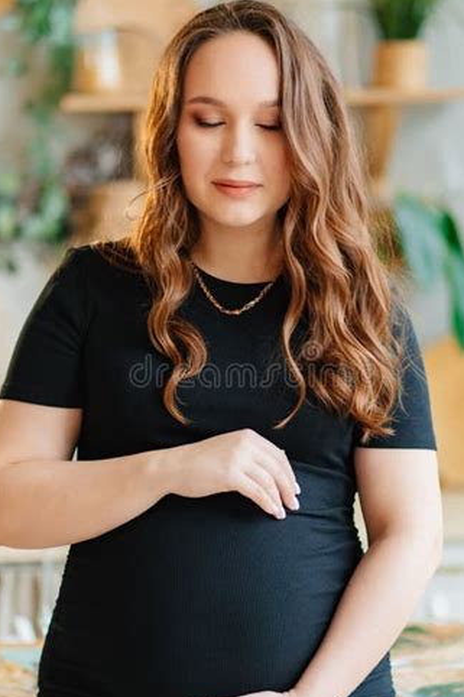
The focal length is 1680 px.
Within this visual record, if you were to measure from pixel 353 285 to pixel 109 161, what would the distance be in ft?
7.51

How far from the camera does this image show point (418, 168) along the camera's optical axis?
159 inches

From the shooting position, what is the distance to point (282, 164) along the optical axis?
5.61ft

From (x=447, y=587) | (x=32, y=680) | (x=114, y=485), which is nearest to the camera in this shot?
(x=114, y=485)

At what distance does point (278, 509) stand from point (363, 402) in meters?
0.14

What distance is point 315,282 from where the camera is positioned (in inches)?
69.2

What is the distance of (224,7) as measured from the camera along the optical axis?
174cm

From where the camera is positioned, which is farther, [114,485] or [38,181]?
[38,181]

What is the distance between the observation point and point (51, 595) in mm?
3121

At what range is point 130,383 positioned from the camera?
5.60 ft

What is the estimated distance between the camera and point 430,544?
1750mm

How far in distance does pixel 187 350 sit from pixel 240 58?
0.30 meters

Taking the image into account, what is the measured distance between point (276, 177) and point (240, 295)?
13 centimetres

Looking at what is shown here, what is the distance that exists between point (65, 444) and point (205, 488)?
197mm

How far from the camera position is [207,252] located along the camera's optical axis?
1.79 metres

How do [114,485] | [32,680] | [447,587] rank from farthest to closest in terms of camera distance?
[447,587]
[32,680]
[114,485]

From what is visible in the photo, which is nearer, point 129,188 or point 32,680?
point 32,680

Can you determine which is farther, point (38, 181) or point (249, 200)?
point (38, 181)

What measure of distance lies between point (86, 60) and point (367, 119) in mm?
679

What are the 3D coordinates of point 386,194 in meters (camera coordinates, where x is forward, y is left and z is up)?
(3.87, -0.36, 0.36)

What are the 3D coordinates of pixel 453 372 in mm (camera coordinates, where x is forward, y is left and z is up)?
(4011, -530, -57)

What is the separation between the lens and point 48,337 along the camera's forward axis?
1719mm

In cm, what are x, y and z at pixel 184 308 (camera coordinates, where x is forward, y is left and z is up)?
(174, 5, 4)
